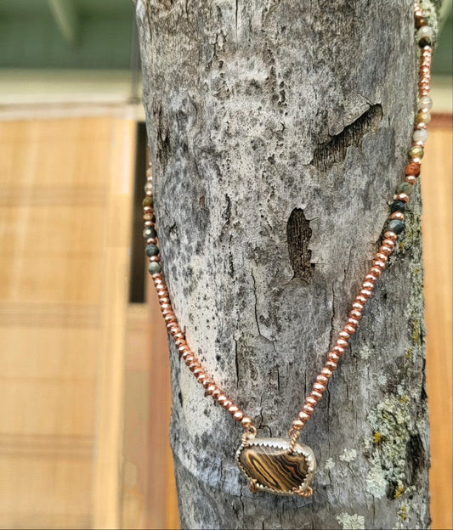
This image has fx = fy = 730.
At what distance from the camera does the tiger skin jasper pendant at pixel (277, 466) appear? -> About 22.1 cm.
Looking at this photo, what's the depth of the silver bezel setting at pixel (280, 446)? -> About 22.3 cm.
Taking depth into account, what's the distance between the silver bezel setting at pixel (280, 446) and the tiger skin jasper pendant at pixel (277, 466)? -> About 0.6 cm.
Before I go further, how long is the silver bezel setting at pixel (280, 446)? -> About 2.5 cm.
